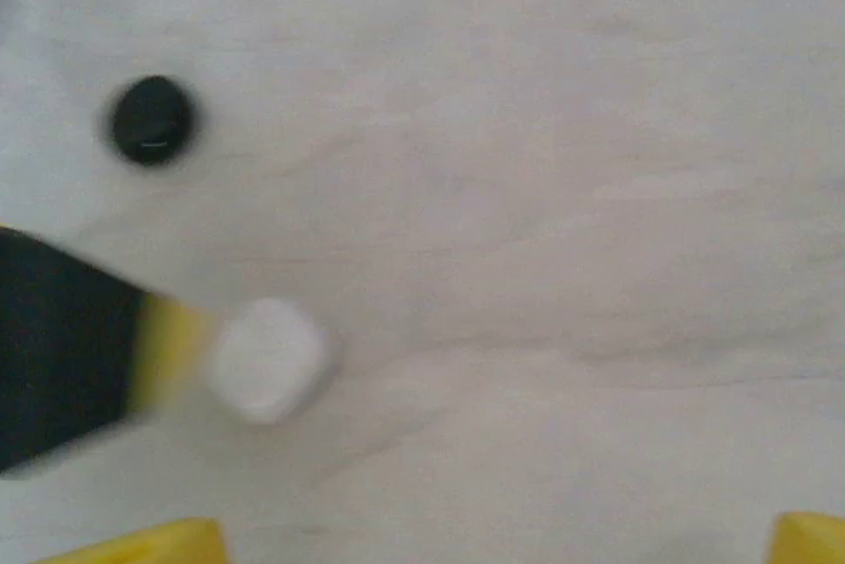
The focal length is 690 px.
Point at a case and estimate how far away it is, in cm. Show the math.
Position in the image: (265, 359)
Endpoints: (224, 403), (312, 315)
Apparent size = √((312 − 224)² + (403 − 315)²) = 124 px
Real size ≈ 5.2 cm
Distance = focal length × real size / apparent size = 690 × 5.2 / 124 = 28.9 cm
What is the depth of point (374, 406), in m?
0.27
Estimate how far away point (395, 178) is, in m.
0.31
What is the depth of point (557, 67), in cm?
30.9
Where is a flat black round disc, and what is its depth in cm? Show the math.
Position in the image: (152, 119)
Endpoints: (119, 155), (185, 89)
Apparent size = √((185 − 119)² + (155 − 89)²) = 93 px
Real size ≈ 4.7 cm
Distance = focal length × real size / apparent size = 690 × 4.7 / 93 = 34.9 cm
